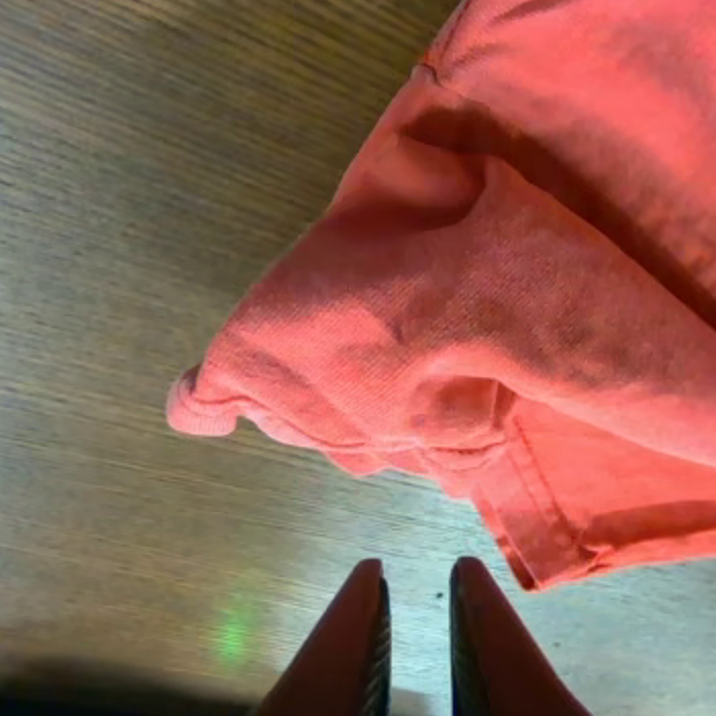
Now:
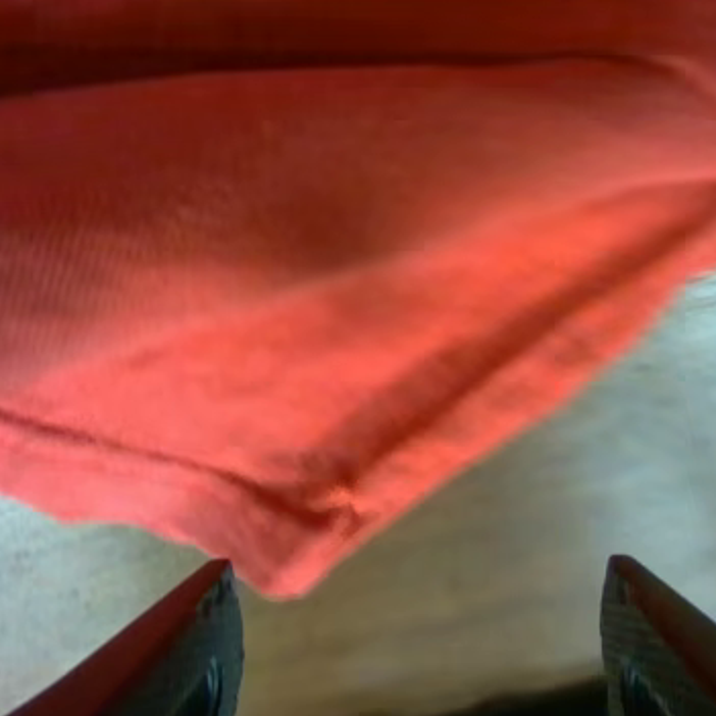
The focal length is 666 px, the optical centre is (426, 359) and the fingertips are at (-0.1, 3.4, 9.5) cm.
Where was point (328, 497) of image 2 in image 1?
[600, 546]
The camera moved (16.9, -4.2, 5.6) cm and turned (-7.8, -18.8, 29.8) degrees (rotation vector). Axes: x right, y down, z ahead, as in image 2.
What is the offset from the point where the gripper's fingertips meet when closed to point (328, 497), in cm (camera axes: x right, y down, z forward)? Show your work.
Same point in image 1: (600, 546)
Lens distortion: small
Without the rotation = (600, 546) rotated by (7.8, 18.8, -29.8) degrees = (912, 290)
Disparity in x = 912 - 328 = 584 px
Pixels from centre = 912 - 426 = 486 px
Depth = (focal length * move right - pixels from centre * move ahead) / disparity = (666 * 16.9 - 486 * 5.6) / 584 = (11255.4 - 2721.6) / 584 = 8533.8 / 584 = 14.6 cm
Right of the camera = (x - centre x) * depth / focal length = (328 - 426) * 14.6 / 666 = -2.1 cm
Down from the camera = (y - centre y) * depth / focal length = (497 - 359) * 14.6 / 666 = 3.0 cm
From the fingertips = (right, down, depth) - fingertips = (-2.1, 3.0, 14.6) - (-0.1, 3.4, 9.5) = (-2.0, -0.4, 5.1) cm
Between the fingers? no
